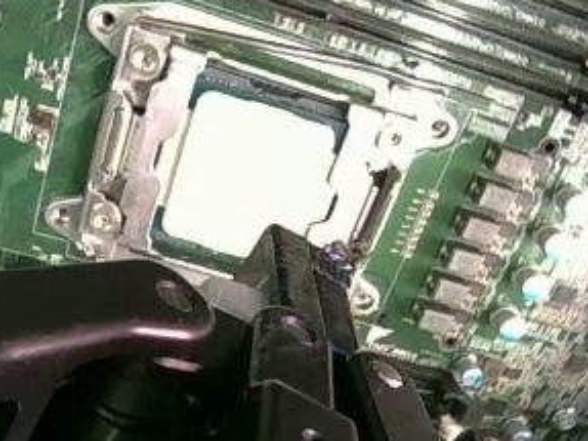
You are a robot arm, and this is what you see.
### Between the spot at pixel (269, 392) and the spot at pixel (248, 282), which is at greater depth?
the spot at pixel (248, 282)

### What's the distance to the spot at pixel (117, 54) from the camera position? No need to be exact.
around 22 cm

### What's the range from the camera to the spot at pixel (187, 3)? No need to be exact.
around 21 cm

### What's nearer the camera in this picture, the spot at pixel (68, 146) or the spot at pixel (322, 394)?
the spot at pixel (322, 394)

### what is distance of the spot at pixel (355, 411) to the camera
No need to be exact.
around 11 cm

### The spot at pixel (187, 3) from the spot at pixel (322, 394), distance? No need to be exact.
around 14 cm

### how far is the spot at pixel (68, 146) from the spot at pixel (355, 411) in real life
No need to be exact.
around 14 cm

### How far is it from the spot at pixel (248, 282) over to the spot at pixel (117, 54)? No need to be exact.
around 9 cm

